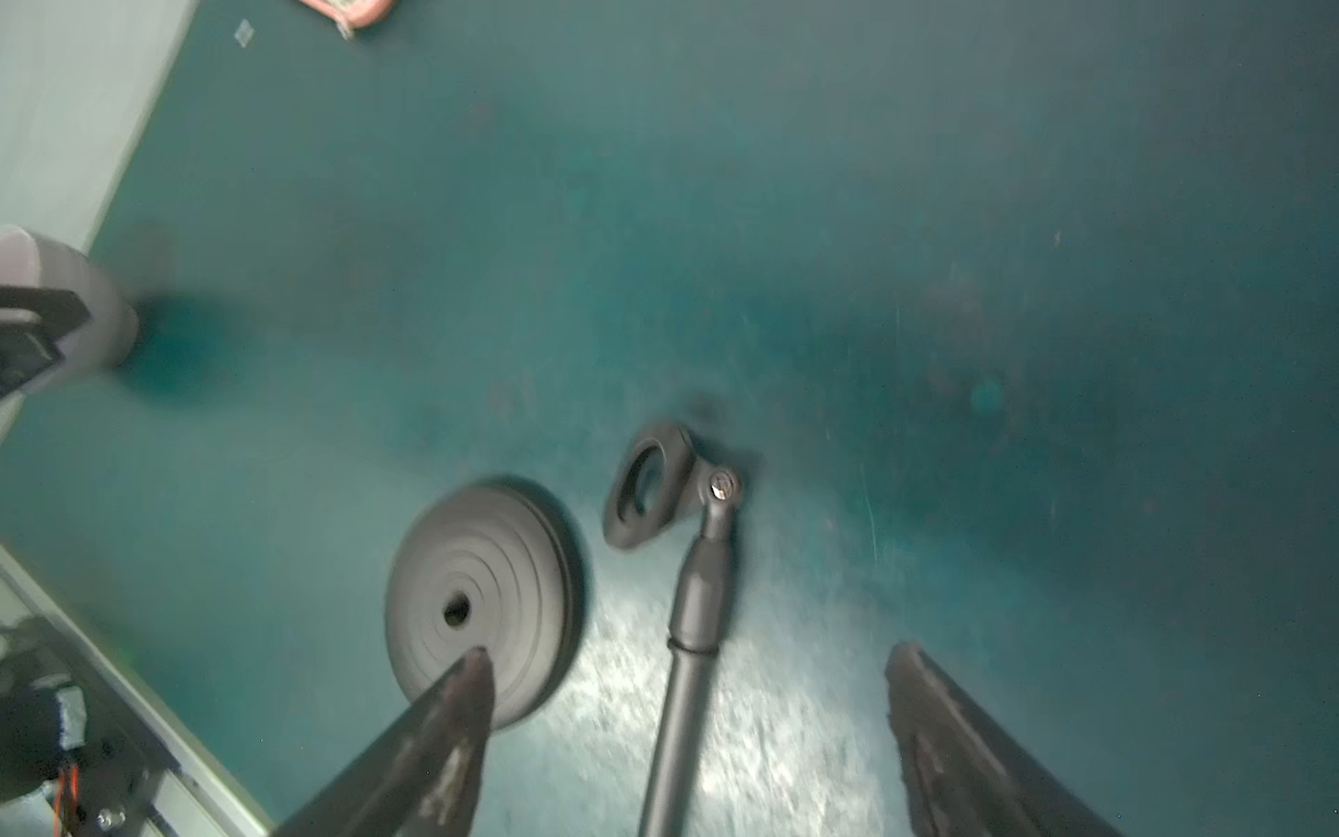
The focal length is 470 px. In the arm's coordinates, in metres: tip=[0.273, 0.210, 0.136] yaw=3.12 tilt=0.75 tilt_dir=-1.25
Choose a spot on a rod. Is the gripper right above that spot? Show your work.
Rod: pixel (699, 602)
Going straight down, the gripper lands at: (767, 595)
Gap right in the image ≈ -0.028 m
Gap up in the image ≈ -0.003 m
Image right, in the arm's axes = (cos(yaw), sin(yaw)) = (cos(3.12), sin(3.12)) = (-1.000, 0.022)
Image up, in the arm's axes = (-sin(yaw), cos(yaw)) = (-0.022, -1.000)
Move = gap right * image right + gap up * image up = -0.028 * (-1.000, 0.022) + (-0.003) * (-0.022, -1.000) = (0.028, 0.002) m
Goal = tip + move = (0.273, 0.210) + (0.028, 0.002) = (0.301, 0.212) m
Distance to move = sqrt(0.028^2 + 0.002^2) = 0.028 m
Lined up (within 0.02 m)? 0.028 >= 0.02, so no
